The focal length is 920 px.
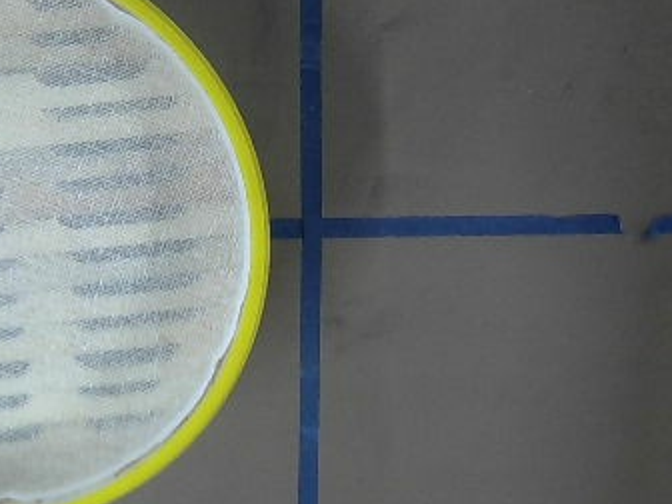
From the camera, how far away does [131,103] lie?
14.23 inches

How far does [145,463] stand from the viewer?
35.6cm

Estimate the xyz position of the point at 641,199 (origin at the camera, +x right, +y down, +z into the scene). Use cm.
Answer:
(14.8, -2.5, 47.6)

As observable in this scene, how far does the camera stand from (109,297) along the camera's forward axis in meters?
0.371

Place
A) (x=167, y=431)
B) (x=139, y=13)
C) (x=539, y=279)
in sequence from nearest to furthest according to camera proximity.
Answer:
(x=139, y=13)
(x=167, y=431)
(x=539, y=279)

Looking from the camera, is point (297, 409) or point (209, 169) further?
point (297, 409)

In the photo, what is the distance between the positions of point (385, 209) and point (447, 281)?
48 mm

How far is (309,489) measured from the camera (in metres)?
0.467

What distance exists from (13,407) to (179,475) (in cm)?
11.6

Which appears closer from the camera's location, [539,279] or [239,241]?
[239,241]

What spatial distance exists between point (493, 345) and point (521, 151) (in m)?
0.096

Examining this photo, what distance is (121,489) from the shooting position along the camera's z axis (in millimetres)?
355

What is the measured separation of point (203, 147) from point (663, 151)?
23.7 cm

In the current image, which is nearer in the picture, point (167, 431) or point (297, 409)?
point (167, 431)

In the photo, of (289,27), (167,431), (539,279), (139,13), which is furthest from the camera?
(539,279)

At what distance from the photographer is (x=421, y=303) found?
1.527 ft

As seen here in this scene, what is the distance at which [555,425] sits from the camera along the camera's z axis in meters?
0.482

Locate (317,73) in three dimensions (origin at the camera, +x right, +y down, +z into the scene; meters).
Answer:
(-0.010, -0.084, 0.446)

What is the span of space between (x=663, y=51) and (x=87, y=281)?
0.968 feet

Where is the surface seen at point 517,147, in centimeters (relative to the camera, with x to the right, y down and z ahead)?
(8.6, -5.0, 46.4)

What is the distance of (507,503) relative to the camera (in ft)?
1.585

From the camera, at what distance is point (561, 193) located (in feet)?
1.541

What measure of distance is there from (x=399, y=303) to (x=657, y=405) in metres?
0.145
